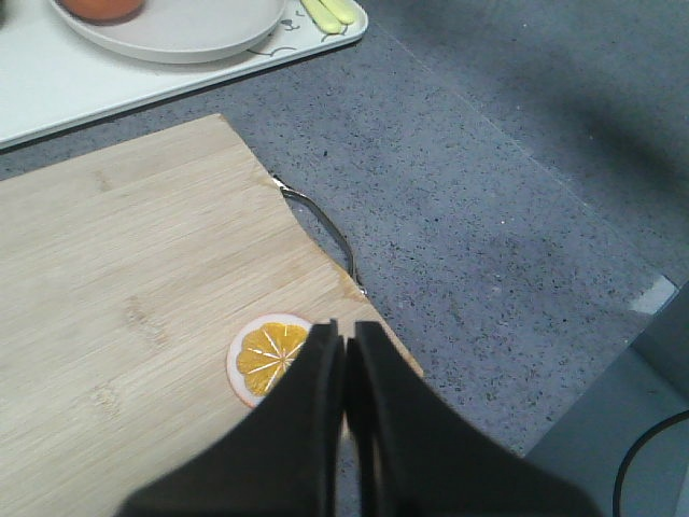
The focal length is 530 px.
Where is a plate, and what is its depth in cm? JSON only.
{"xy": [170, 31], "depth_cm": 45.4}
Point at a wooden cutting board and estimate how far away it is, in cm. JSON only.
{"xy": [146, 247], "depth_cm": 31.7}
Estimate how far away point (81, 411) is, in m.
0.259
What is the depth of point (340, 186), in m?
0.394
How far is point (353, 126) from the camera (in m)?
0.434
